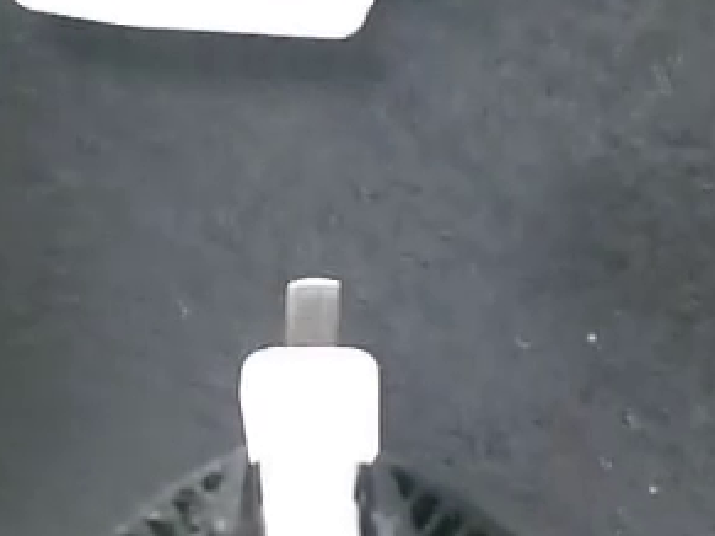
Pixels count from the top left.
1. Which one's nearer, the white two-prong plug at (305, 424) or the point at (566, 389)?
The closer one is the white two-prong plug at (305, 424).
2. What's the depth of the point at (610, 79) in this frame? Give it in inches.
Close to 6.5 inches.
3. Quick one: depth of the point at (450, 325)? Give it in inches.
Close to 7.2 inches.
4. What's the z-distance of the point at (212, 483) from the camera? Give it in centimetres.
Maybe 12.6 centimetres.
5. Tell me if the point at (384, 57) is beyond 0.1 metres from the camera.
Yes.
